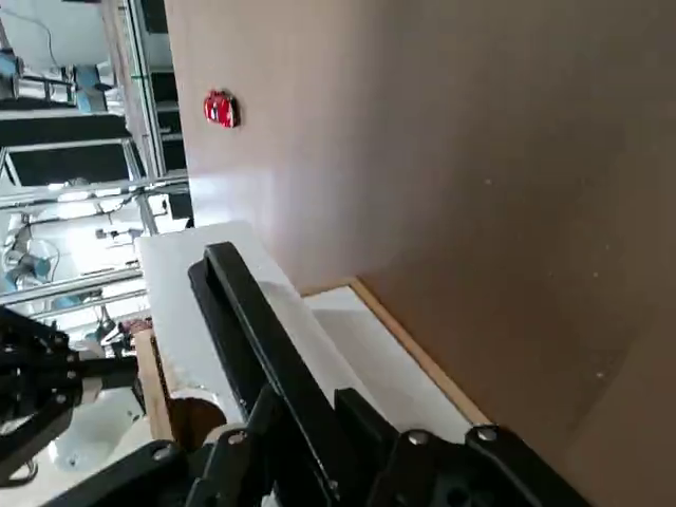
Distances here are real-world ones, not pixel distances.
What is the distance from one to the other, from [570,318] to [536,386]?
0.177ft

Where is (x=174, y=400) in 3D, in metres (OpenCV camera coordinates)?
(-0.116, 0.102, 0.286)

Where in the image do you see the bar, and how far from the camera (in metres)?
[238,306], 0.182 metres

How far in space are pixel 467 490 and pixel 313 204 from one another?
1.326 ft

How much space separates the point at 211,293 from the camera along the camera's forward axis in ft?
0.69

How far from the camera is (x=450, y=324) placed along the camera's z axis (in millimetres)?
301

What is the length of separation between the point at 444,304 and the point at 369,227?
0.11 m

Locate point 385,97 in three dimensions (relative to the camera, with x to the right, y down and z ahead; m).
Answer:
(0.035, -0.121, 0.313)

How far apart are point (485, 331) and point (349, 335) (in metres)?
0.12

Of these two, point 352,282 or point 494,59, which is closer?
point 494,59

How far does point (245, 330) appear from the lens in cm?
17.5

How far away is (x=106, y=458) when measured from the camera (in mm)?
696

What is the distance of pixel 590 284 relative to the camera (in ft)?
0.66

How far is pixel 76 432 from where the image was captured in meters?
0.68

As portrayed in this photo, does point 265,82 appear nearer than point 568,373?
No

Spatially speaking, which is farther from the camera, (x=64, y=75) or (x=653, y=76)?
(x=64, y=75)

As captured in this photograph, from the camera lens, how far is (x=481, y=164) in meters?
0.24

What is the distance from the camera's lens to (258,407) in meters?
0.13
